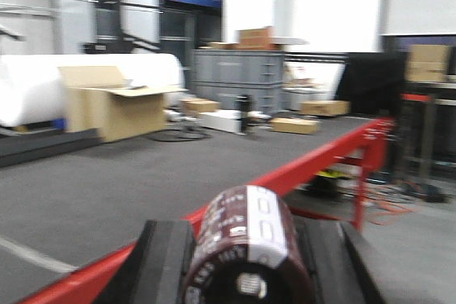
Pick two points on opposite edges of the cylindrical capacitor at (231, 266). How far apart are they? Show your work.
True size ≈ 2.7 cm
Opposite edges: (189, 266), (306, 266)
Apparent size = 306 - 189 = 117 px
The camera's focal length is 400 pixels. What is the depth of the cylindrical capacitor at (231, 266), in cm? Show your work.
Depth = focal length * true size / apparent size = 400 * 2.7 / 117 = 9.2 cm
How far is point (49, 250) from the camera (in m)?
0.796
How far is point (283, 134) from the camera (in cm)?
199.5
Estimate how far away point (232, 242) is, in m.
0.092
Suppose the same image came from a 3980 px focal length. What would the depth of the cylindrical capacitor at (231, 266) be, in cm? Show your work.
Depth = focal length * true size / apparent size = 3980 * 2.7 / 117 = 91.8 cm
